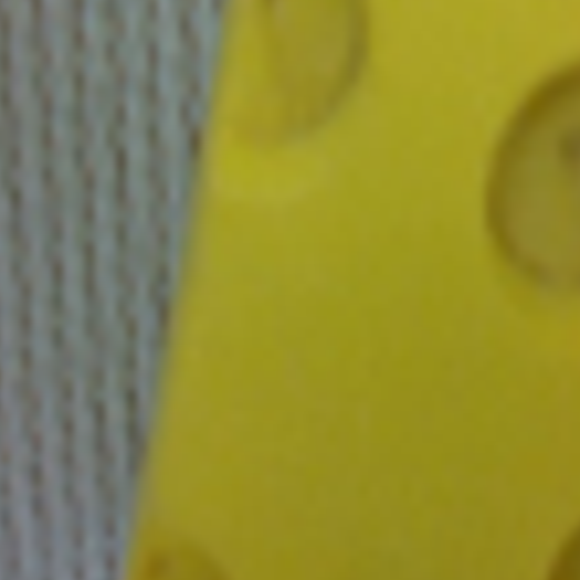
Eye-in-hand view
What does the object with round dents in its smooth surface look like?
It looks like a piece of yellow cheese with holes, possibly a toy one.

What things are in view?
A yellow object with round hollows and a greyish, ribbed, woven-looking surface are in view.

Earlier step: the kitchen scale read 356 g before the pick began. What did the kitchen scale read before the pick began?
The kitchen scale read 356 g.

I'm trying to tell which is farther from the camera, the spot at (26, 174) or the spot at (564, 300). Tell me briefly.
Looks like the spot at (26, 174).

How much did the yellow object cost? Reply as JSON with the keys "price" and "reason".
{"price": null, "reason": "The photo doesn't show what the yellow object cost."}

What is the direct line distance between the yellow holed cheese wedge @ (543, 174) and the spot at (26, 174)? Tell me briefly.
Roughly 3.7cm in a straight line.

Estimate depth: the yellow holed cheese wedge @ (543, 174). Tell me briefly.
Close to 5.5cm.

